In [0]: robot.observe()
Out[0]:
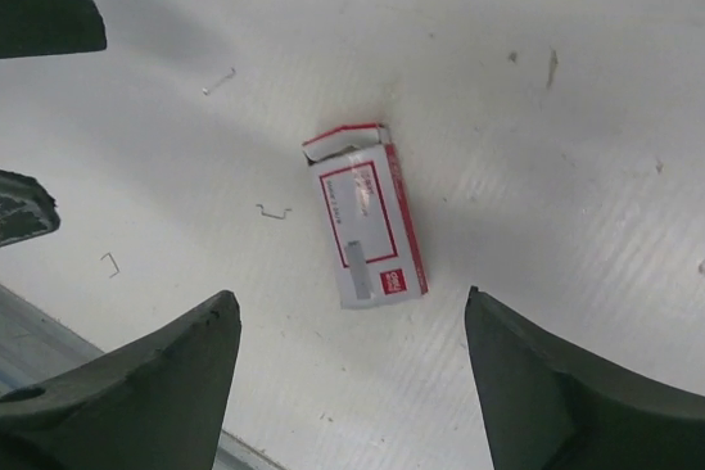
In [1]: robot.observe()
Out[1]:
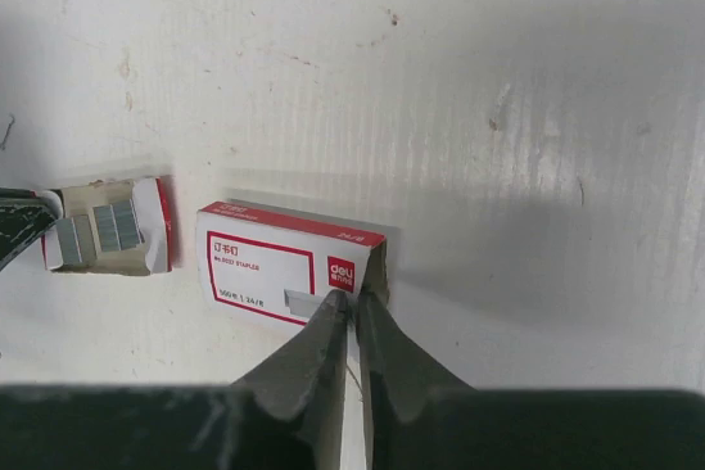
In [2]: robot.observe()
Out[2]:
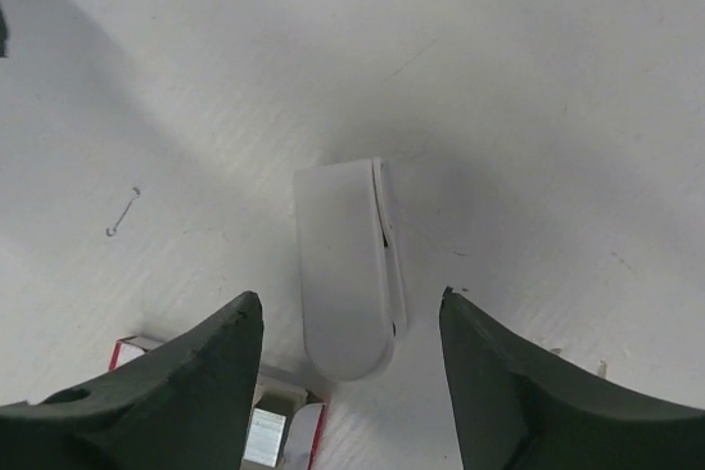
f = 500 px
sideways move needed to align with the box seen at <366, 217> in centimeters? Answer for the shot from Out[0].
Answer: Should be 0.5 cm to the right.
